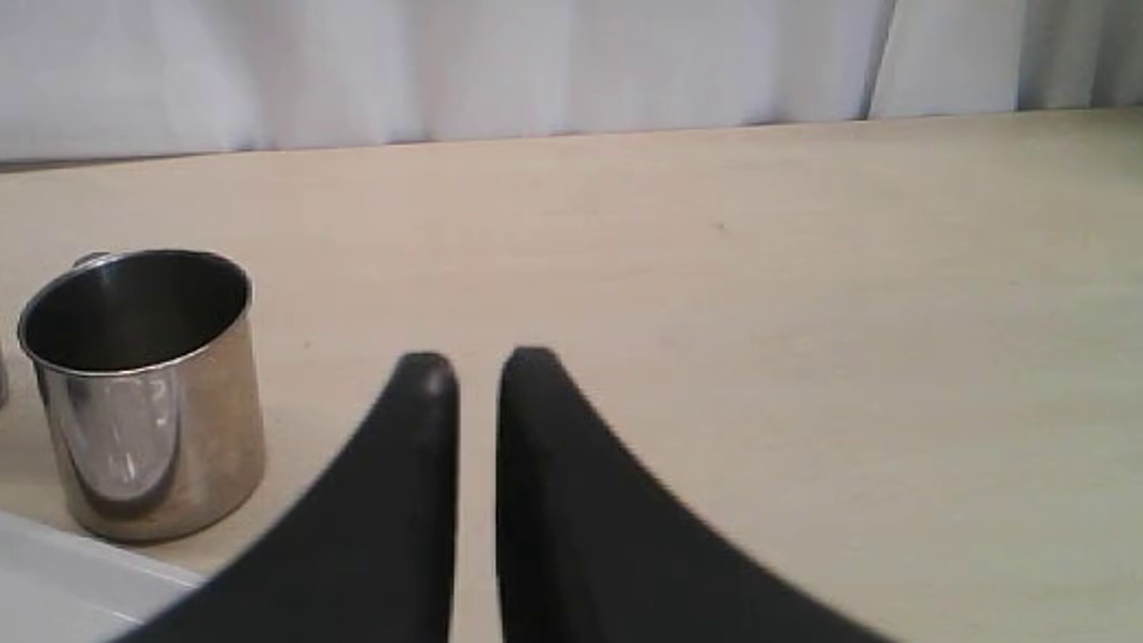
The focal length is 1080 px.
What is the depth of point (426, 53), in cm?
70.1
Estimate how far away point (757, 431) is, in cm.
45.5
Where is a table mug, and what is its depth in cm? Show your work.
Position in the image: (139, 345)
Edge pixels: (129, 253), (154, 539)
Size in the image = √((154 − 129)² + (539 − 253)²) = 287 px
Physical size ≈ 11.0 cm
Depth = focal length × physical size / size in the image = 1080 × 11.0 / 287 = 41.4 cm
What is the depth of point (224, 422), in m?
0.400
